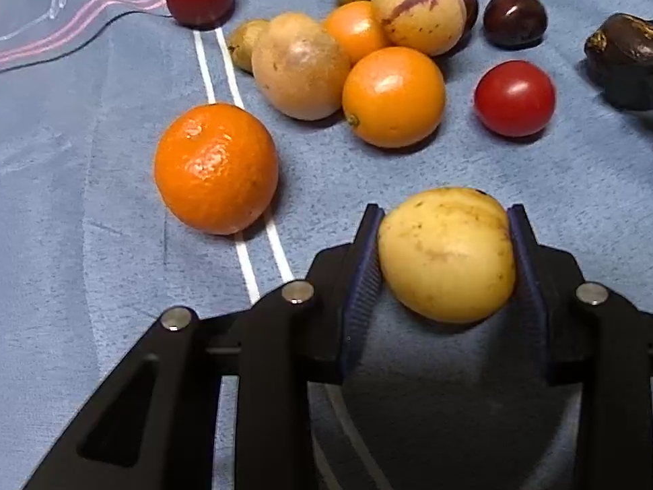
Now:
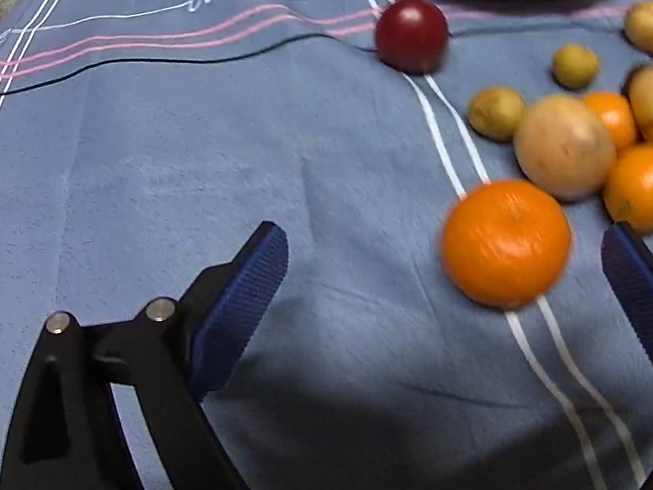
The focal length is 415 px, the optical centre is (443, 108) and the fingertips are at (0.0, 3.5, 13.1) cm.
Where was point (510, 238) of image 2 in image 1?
[189, 159]
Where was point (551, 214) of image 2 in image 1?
[241, 130]
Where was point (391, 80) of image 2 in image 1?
[181, 38]
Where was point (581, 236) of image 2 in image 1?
[326, 158]
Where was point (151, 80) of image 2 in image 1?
[14, 84]
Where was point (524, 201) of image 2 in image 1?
[208, 120]
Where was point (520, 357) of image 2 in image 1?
[241, 286]
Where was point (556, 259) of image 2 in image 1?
[245, 176]
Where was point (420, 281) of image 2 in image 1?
[165, 214]
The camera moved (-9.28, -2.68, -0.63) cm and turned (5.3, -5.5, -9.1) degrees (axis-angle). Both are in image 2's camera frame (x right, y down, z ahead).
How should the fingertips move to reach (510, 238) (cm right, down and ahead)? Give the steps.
Match in image 1: (189, 159)
Lens distortion: too large to triangulate
Estimated depth ≈ 12.3 cm
Right of the camera ≈ 2.1 cm
Down from the camera ≈ 4.0 cm
From the fingertips = (right, down, depth) − fingertips = (2.1, 4.0, 12.3) − (0.0, 3.5, 13.1) = (2.1, 0.5, -0.8) cm
Would the fingertips close on that exact spot? maybe
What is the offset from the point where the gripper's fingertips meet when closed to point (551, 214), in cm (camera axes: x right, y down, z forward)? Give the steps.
Match in image 1: (241, 130)
Lens distortion: too large to triangulate
Estimated depth ≈ 13.1 cm
Right of the camera ≈ 3.6 cm
Down from the camera ≈ 3.5 cm
From the fingertips = (right, down, depth) − fingertips = (3.6, 3.5, 13.1) − (0.0, 3.5, 13.1) = (3.6, 0.0, 0.0) cm
Would the fingertips close on that exact spot? maybe
